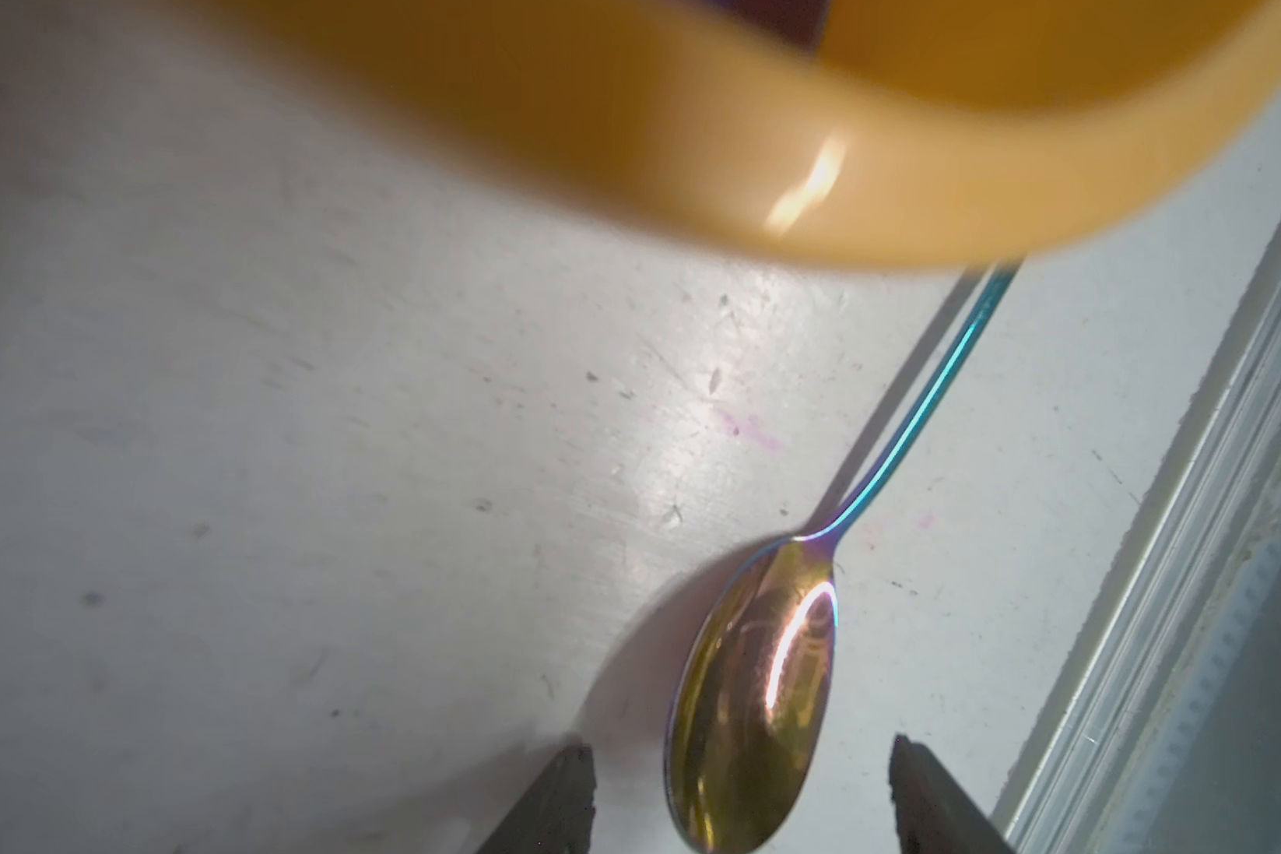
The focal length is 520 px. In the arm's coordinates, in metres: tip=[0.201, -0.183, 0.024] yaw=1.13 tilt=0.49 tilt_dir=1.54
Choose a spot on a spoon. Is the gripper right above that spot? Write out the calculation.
Spoon: at (761, 679)
Spot straight below the gripper: (718, 757)
Offset right in the picture ≈ 0.010 m
Offset up in the picture ≈ 0.012 m
Picture right, in the arm's axes = (cos(yaw), sin(yaw)) = (cos(1.13), sin(1.13)) = (0.427, 0.904)
Picture up, in the arm's axes = (-sin(yaw), cos(yaw)) = (-0.904, 0.427)
Move = offset right × picture right + offset up × picture up = 0.010 × (0.427, 0.904) + 0.012 × (-0.904, 0.427) = (-0.007, 0.014) m
Goal = tip + move = (0.201, -0.183) + (-0.007, 0.014) = (0.194, -0.169) m
Length of the move = √((-0.007)² + 0.014²) = 0.016 m
Lined up (within 0.02 m)? 0.016 < 0.02, so yes
